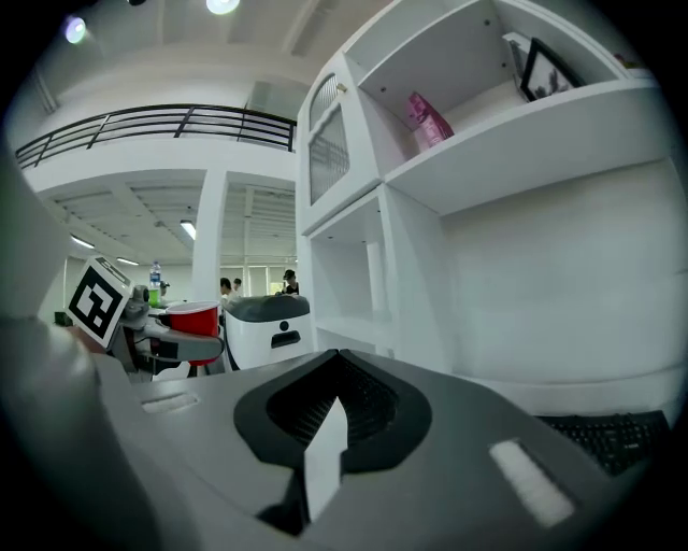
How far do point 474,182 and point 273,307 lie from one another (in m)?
0.901

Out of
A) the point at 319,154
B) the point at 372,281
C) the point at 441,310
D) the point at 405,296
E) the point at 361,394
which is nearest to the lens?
the point at 361,394

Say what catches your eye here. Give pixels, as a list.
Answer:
- cup [192, 321]

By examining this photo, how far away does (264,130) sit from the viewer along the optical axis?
1.664 metres

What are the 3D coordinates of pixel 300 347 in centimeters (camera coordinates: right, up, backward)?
(-23.9, -41.1, -84.0)

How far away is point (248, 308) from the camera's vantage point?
0.763 meters

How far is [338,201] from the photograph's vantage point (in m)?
0.310

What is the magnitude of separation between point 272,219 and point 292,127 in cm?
156.6

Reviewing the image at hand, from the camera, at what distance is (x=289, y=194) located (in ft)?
6.889

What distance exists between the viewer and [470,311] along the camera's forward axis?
0.350m

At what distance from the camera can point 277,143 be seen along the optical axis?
1.756 metres

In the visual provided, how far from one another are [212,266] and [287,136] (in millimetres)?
2007

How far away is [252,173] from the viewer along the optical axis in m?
1.418

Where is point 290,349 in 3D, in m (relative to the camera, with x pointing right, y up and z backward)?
(-0.283, -0.409, -0.802)

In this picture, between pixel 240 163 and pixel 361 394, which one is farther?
pixel 240 163

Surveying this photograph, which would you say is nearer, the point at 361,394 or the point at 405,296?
the point at 361,394

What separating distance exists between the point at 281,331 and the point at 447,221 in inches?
33.47

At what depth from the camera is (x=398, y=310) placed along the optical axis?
22.0 cm
